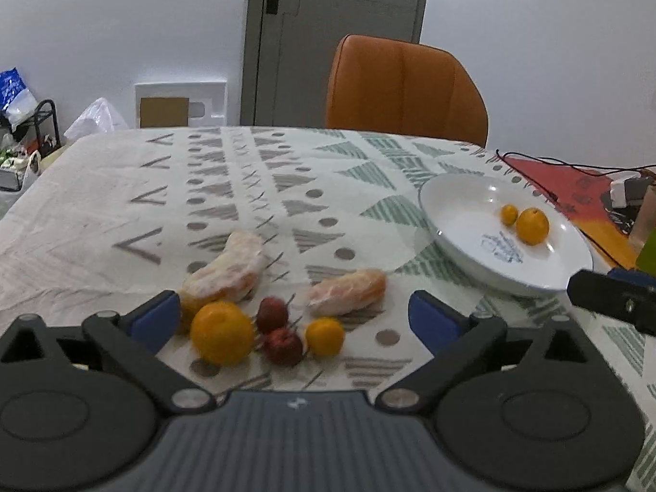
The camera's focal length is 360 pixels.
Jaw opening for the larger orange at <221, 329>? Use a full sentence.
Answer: The true width of the larger orange at <221, 329> is 1.5 in.
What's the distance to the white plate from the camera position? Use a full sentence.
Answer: The white plate is at a depth of 14.9 in.
